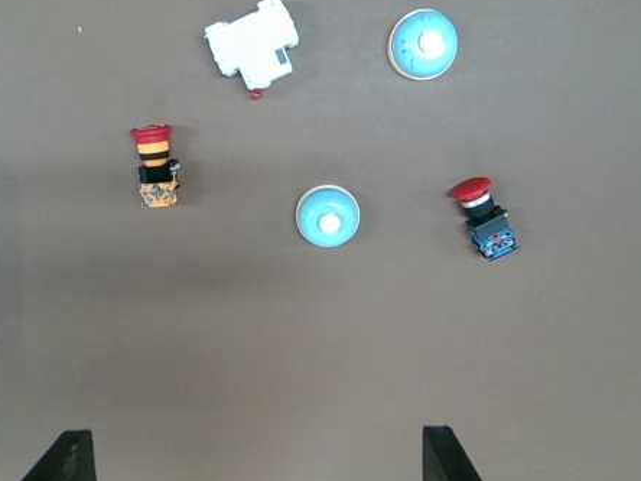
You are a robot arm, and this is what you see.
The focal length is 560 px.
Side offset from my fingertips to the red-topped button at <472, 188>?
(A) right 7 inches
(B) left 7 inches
A
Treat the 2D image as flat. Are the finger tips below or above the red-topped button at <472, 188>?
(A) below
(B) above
A
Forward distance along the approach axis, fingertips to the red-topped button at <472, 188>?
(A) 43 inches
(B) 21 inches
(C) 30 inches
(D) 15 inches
D
